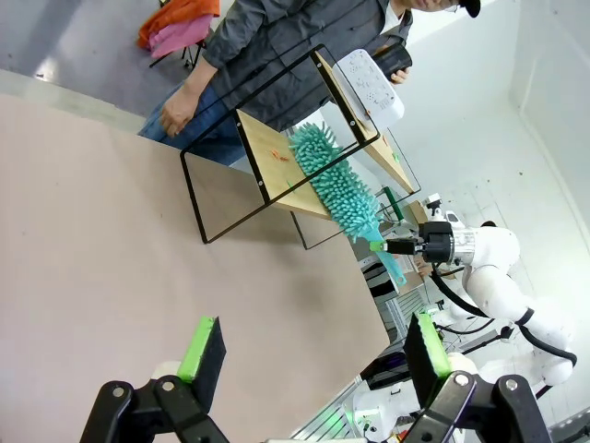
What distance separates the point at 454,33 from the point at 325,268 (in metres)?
1.808

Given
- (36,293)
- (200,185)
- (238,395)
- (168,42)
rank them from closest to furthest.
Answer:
(36,293) → (238,395) → (200,185) → (168,42)

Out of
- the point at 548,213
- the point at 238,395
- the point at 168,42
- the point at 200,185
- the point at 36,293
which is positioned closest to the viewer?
the point at 36,293

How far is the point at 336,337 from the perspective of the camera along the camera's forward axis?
0.876 m

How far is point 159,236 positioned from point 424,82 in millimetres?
2205

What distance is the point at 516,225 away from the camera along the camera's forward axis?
2.352 meters

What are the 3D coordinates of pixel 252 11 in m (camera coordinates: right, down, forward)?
(-0.105, -0.479, 0.585)

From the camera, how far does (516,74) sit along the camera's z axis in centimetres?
217.8

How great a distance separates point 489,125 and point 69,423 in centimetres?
329.3

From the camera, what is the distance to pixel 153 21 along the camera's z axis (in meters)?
1.576

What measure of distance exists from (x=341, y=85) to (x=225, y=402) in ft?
1.844

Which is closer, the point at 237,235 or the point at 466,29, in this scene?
the point at 237,235

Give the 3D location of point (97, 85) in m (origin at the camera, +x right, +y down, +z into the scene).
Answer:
(-1.008, -0.756, 1.307)

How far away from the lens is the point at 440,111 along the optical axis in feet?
8.117

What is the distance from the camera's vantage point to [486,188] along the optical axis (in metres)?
2.532

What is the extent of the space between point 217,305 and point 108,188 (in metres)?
0.279

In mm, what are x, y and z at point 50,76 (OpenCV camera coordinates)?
(-1121, -725, 1054)

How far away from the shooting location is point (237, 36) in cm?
61.0

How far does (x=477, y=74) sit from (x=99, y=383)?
2852 mm

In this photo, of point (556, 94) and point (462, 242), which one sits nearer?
point (462, 242)

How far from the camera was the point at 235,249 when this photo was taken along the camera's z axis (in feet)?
2.335

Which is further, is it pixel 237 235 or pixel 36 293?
pixel 237 235

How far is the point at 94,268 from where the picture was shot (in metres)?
0.398
